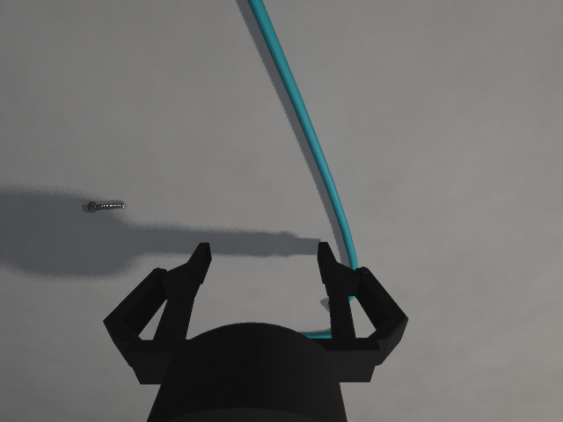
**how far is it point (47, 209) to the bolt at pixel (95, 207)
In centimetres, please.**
3.8 centimetres

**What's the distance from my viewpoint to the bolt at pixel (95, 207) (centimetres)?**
15.2 centimetres

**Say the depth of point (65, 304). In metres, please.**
0.204 metres

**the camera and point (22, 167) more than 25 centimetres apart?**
no

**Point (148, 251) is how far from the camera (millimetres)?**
176 millimetres

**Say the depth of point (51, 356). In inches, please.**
9.5 inches

